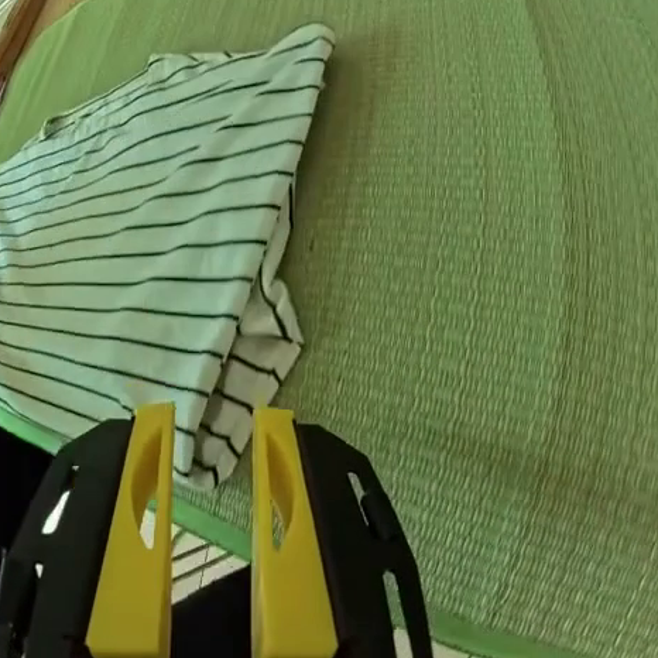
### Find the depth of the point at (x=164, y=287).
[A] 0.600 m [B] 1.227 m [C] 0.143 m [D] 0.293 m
D

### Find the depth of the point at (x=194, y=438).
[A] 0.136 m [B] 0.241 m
B

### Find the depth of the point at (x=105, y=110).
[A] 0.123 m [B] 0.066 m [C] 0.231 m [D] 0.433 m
D

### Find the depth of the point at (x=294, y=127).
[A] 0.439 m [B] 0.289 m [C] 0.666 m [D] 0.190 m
B

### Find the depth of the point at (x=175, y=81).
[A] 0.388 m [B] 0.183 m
A

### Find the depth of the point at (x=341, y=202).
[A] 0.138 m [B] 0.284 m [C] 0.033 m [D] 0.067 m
B

